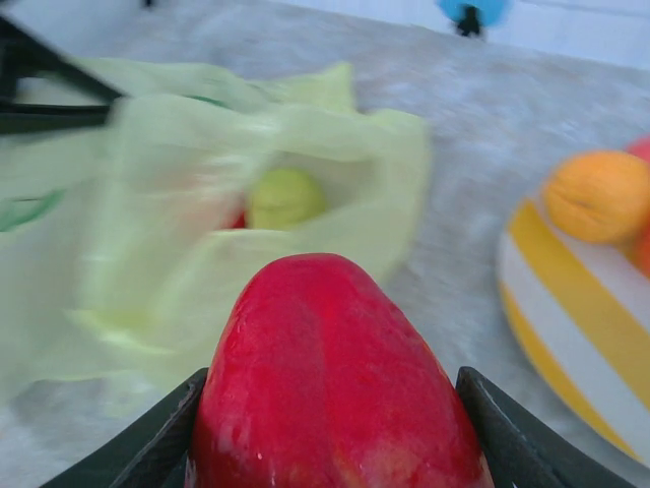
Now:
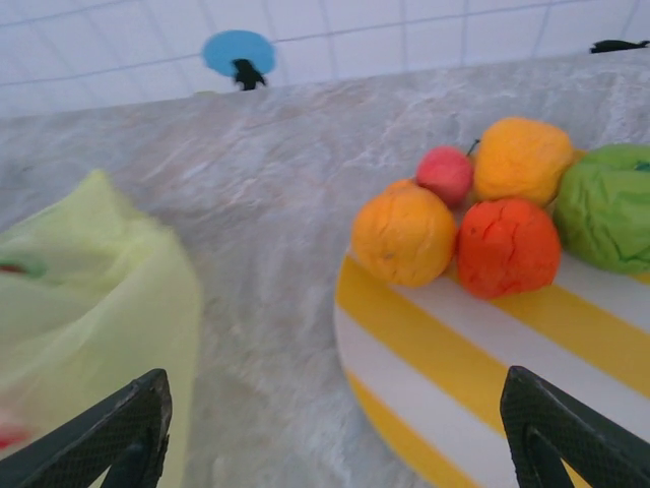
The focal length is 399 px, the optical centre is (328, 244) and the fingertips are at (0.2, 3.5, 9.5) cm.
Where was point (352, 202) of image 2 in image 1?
[540, 161]
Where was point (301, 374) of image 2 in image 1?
[453, 274]
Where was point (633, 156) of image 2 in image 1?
out of view
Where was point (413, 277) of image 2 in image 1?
[597, 230]
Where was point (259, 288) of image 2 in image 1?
[434, 197]
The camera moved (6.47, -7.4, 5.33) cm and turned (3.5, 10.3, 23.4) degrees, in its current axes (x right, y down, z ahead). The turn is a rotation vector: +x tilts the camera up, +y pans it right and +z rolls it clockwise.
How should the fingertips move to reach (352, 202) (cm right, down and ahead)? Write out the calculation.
Same point in image 1: (540, 161)
Lens distortion: small
Without the rotation = (540, 161) rotated by (-3.5, -10.3, -23.4) degrees = (414, 133)
Shift in y = 133 - 202 = -69 px
Pixels from centre = 133 - 244 = -111 px
Depth = (focal length · move down - pixels from centre · move ahead) / shift = (399 · (-7.4) - (-111) · 5.33) / (-69) = (-2952.6 - (-591.63)) / (-69) = -2360.97 / (-69) = 34.2 cm
Right of the camera = (x - centre x) · depth / focal length = (352 - 328) · 34.2 / 399 = 2.1 cm
Down from the camera = (y - centre y) · depth / focal length = (202 - 244) · 34.2 / 399 = -3.6 cm
From the fingertips = (right, down, depth) - fingertips = (2.1, -3.6, 34.2) - (0.2, 3.5, 9.5) = (1.9, -7.1, 24.7) cm
Would closing now pinch that exact spot? no
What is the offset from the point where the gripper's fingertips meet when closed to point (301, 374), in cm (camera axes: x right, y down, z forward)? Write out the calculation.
Same point in image 1: (453, 274)
Lens distortion: small
Without the rotation = (453, 274) rotated by (-3.5, -10.3, -23.4) degrees = (386, 260)
Shift in y = 260 - 374 = -114 px
Pixels from centre = 260 - 244 = 16 px
Depth = (focal length · move down - pixels from centre · move ahead) / shift = (399 · (-7.4) - 16 · 5.33) / (-114) = (-2952.6 - 85.28) / (-114) = -3037.88 / (-114) = 26.6 cm
Right of the camera = (x - centre x) · depth / focal length = (301 - 328) · 26.6 / 399 = -1.8 cm
Down from the camera = (y - centre y) · depth / focal length = (374 - 244) · 26.6 / 399 = 8.7 cm
From the fingertips = (right, down, depth) - fingertips = (-1.8, 8.7, 26.6) - (0.2, 3.5, 9.5) = (-2.0, 5.2, 17.1) cm
Would closing now pinch that exact spot? no
